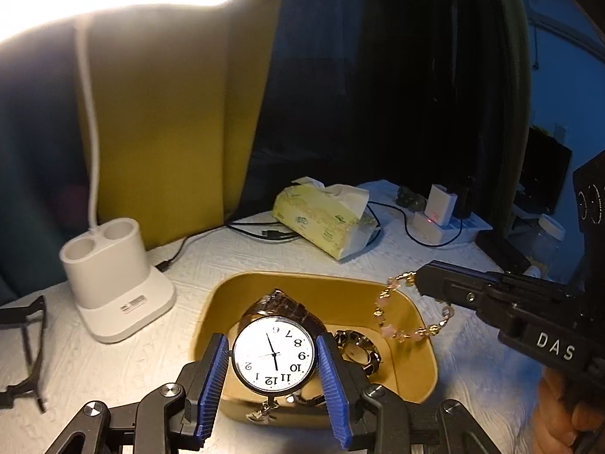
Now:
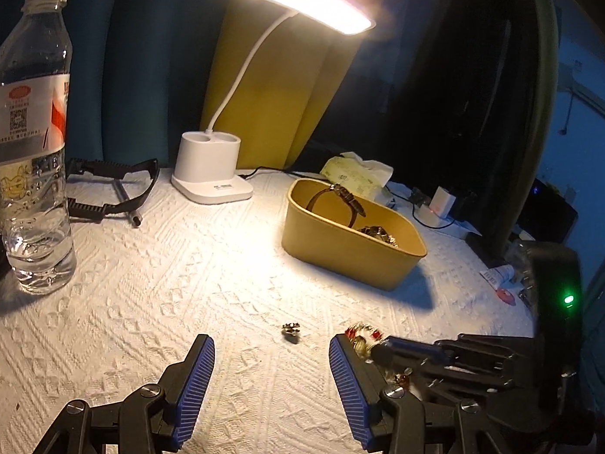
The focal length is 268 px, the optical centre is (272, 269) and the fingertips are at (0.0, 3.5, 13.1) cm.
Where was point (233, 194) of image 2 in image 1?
[145, 315]
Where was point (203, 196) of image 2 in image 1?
[107, 336]
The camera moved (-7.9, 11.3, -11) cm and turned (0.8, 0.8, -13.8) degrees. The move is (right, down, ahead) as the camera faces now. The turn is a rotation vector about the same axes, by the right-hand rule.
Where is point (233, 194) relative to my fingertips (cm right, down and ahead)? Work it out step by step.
Match in image 1: (145, 315)
Lens distortion: too large to triangulate
Depth by eye: about 33.3 cm
Right of the camera: about -5.0 cm
Down from the camera: about -9.6 cm
Offset = (right, down, depth) - fingertips = (-5.0, -9.6, 33.3) - (0.0, 3.5, 13.1) = (-5.0, -13.1, 20.2) cm
Between the fingers? no
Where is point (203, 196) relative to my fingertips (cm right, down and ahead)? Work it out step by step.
Match in image 1: (107, 336)
Lens distortion: too large to triangulate
Depth by eye: about 31.1 cm
Right of the camera: about -8.3 cm
Down from the camera: about -8.9 cm
Offset = (right, down, depth) - fingertips = (-8.3, -8.9, 31.1) - (0.0, 3.5, 13.1) = (-8.3, -12.4, 18.0) cm
Between the fingers? no
